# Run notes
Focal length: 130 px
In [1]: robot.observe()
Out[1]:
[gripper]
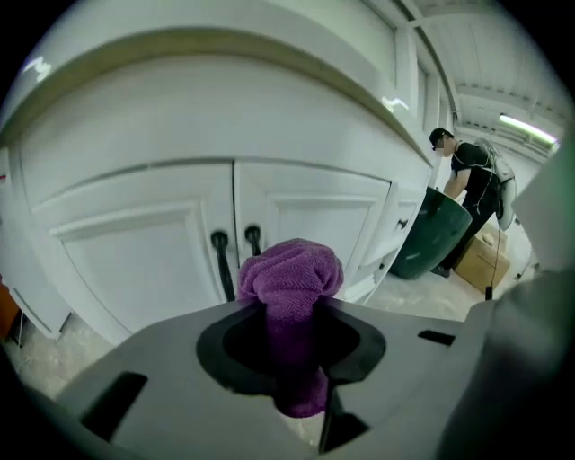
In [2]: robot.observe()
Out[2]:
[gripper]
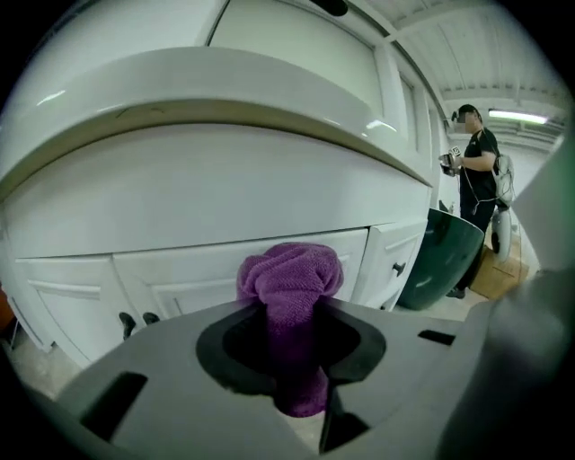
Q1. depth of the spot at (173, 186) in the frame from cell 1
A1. Roughly 9.4 cm.

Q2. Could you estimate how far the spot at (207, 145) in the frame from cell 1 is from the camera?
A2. Roughly 9.2 cm.

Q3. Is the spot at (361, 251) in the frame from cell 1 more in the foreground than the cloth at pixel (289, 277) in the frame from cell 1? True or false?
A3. false

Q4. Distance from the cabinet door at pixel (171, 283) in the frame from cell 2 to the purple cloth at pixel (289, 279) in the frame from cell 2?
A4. 10.0 cm

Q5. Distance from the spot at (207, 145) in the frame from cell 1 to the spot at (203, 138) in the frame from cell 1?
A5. The distance is about 0.7 cm.

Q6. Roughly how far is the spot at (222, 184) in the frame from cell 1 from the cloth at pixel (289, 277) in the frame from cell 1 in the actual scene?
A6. Straight line: 10.0 cm.

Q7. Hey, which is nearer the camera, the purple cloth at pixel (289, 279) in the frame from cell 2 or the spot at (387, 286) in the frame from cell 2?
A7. The purple cloth at pixel (289, 279) in the frame from cell 2.

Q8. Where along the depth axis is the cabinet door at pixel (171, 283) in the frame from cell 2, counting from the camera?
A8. It's roughly 8.9 cm from the lens.

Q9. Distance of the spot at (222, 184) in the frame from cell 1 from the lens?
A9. I'd estimate 11.3 cm.

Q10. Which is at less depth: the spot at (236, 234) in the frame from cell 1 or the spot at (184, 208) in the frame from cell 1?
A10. It's the spot at (184, 208) in the frame from cell 1.

